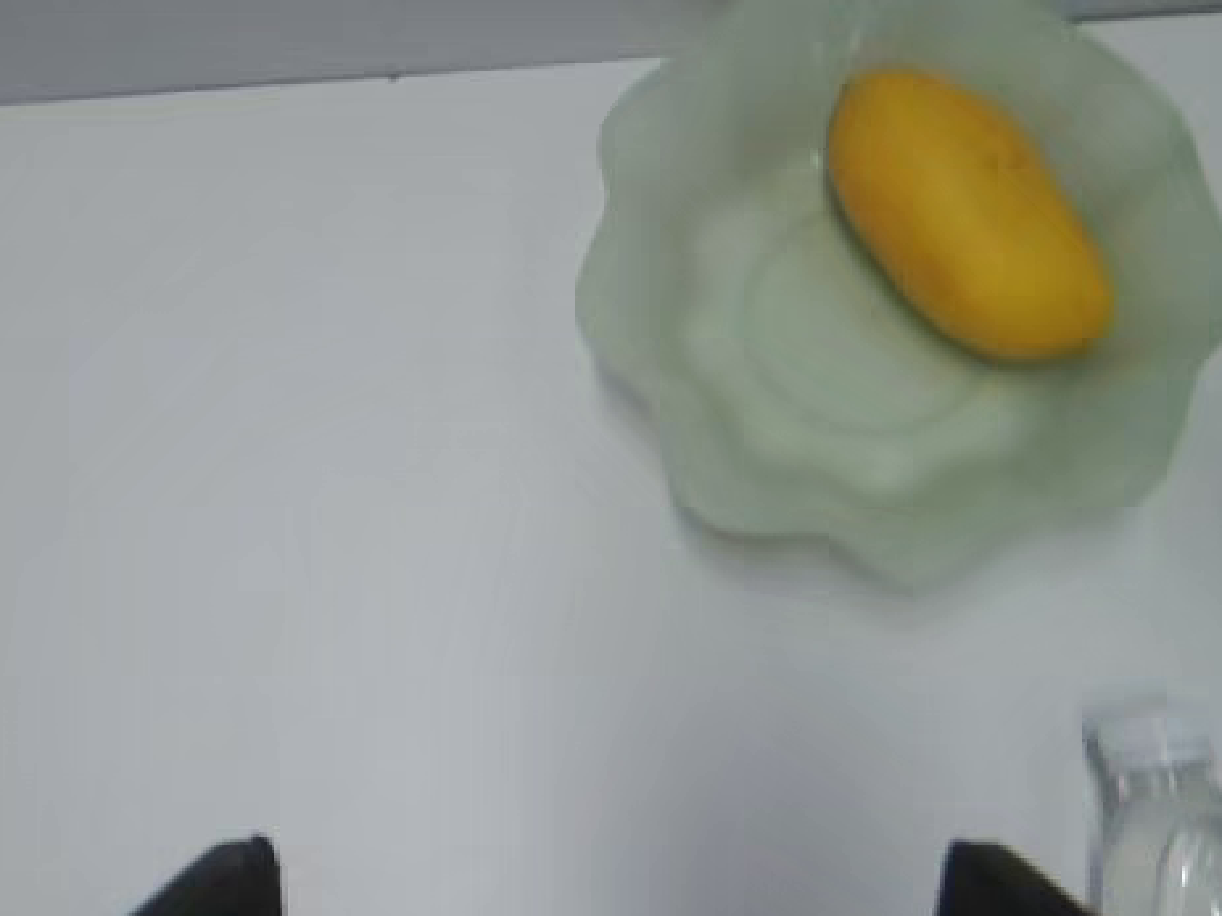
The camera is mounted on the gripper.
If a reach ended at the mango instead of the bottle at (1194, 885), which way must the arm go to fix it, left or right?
right
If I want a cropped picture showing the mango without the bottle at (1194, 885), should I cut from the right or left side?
right
